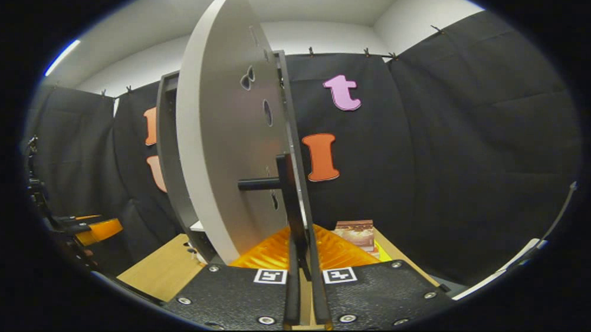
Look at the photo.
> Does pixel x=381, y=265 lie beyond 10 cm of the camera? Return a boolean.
false
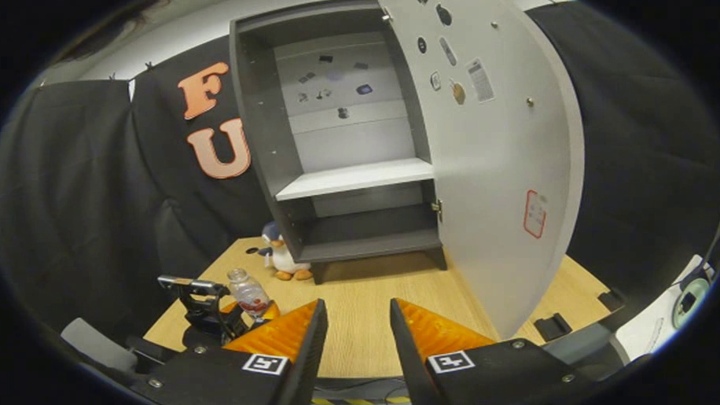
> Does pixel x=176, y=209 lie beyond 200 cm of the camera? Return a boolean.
false
